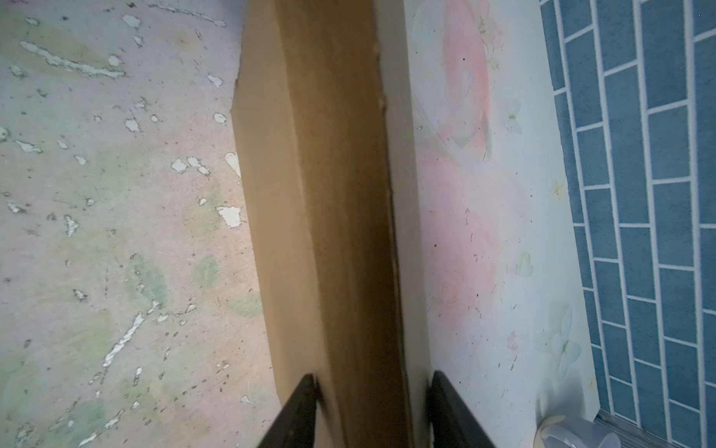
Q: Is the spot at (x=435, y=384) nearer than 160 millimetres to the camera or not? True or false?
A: true
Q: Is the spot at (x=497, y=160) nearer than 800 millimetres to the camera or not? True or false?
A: true
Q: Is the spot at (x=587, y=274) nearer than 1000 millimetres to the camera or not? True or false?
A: true
